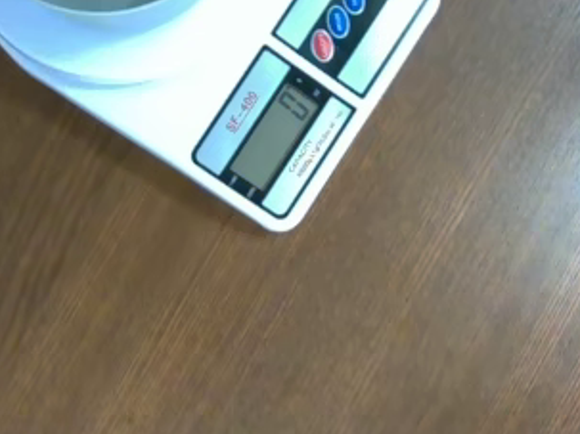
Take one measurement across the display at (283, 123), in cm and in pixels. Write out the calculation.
Real size ≈ 5.2 cm
Opposite edges: (246, 179), (304, 93)
Size in pixels = √((304 − 246)² + (179 − 93)²) = 104 px
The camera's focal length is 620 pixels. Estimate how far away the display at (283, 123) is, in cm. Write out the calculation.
Distance = focal length × real size ÷ size in pixels = 620 × 5.2 ÷ 104 = 31.0 cm
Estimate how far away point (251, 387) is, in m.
0.32
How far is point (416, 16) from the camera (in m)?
0.31
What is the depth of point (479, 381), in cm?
32.2
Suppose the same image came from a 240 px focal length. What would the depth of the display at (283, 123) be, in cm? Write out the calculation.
Distance = focal length × real size ÷ size in pixels = 240 × 5.2 ÷ 104 = 12.0 cm
